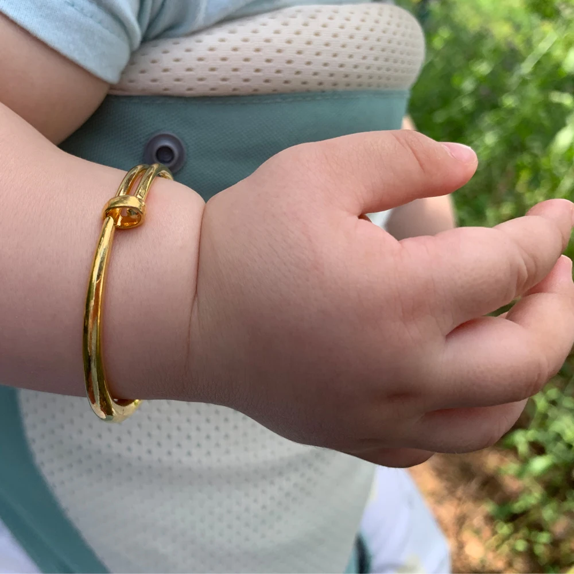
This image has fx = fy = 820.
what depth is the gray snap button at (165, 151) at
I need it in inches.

Approximately 7.9 inches.

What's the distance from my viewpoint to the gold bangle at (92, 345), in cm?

It's roughly 16.1 centimetres from the lens.

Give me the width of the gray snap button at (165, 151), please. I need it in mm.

Approximately 10 millimetres.

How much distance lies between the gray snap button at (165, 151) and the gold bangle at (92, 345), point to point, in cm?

Just about 6.0 centimetres.

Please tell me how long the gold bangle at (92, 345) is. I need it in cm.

around 4.9 centimetres

